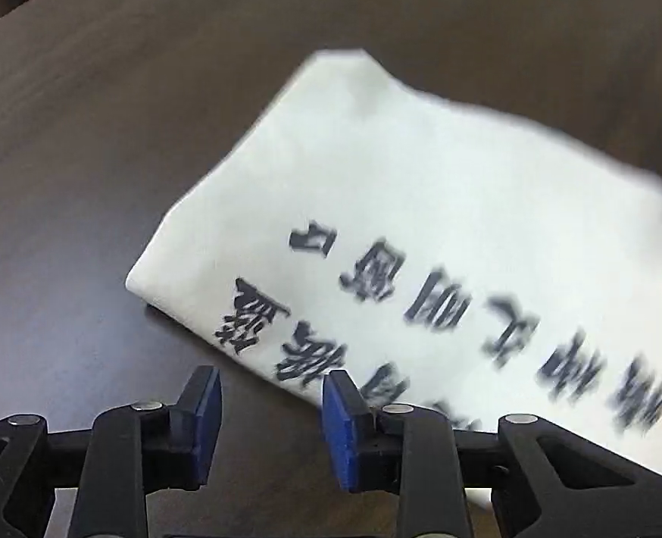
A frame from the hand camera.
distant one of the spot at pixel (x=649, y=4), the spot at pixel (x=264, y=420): the spot at pixel (x=649, y=4)
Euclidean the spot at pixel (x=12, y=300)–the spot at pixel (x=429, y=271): 19.2 cm
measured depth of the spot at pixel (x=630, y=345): 20.1 cm
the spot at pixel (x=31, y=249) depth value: 25.5 cm
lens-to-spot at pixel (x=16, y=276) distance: 24.5 cm
